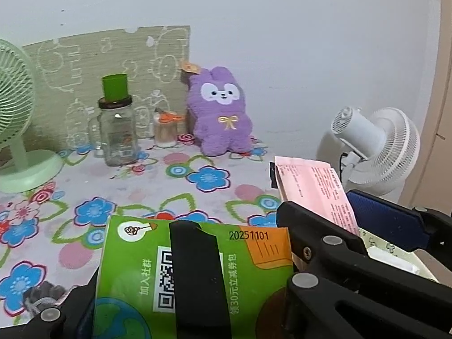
**Question:** To grab the green lid at pixel (115,89) from the side while staying clear of the purple plush rabbit at pixel (217,103), approach from its left or right side, camera's view?
Options: right | left
**Answer:** left

**Question:** If the image's left-right axis were reversed, which side of the purple plush rabbit at pixel (217,103) would the green lid at pixel (115,89) be on: right or left?
Options: left | right
**Answer:** right

